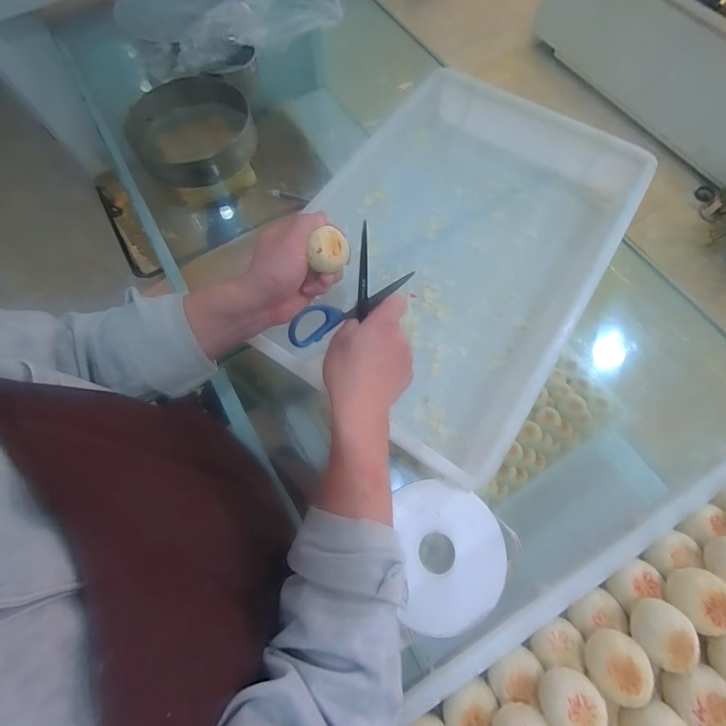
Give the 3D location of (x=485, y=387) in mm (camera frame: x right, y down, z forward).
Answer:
(162, 31, 474)

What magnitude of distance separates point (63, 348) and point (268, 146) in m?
0.885

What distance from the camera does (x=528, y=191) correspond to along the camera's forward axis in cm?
56.9

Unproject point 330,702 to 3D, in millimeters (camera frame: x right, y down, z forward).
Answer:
(-21, 219, 242)

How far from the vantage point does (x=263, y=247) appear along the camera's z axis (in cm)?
33.4

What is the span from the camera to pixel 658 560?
1.128 ft

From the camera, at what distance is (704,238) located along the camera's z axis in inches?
67.58

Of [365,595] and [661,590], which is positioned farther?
[661,590]

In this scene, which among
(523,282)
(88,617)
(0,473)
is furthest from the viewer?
(523,282)

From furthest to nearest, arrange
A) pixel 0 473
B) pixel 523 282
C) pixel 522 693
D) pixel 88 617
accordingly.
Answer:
pixel 523 282
pixel 522 693
pixel 0 473
pixel 88 617

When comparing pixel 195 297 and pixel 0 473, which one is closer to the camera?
pixel 0 473

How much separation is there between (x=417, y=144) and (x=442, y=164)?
0.053 metres

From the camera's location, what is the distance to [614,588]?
1.110 ft

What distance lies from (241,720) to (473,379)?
0.387 metres

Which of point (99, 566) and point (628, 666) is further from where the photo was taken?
point (628, 666)

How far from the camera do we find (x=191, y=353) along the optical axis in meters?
0.358

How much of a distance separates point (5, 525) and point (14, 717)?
0.254ft

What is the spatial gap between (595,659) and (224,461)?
0.363 m

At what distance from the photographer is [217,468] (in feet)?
1.083

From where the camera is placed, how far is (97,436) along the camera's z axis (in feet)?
0.825

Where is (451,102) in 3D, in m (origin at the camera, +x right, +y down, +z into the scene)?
(0.151, -0.444, 0.590)

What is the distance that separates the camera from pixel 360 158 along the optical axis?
0.521 m

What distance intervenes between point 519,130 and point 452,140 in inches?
4.30
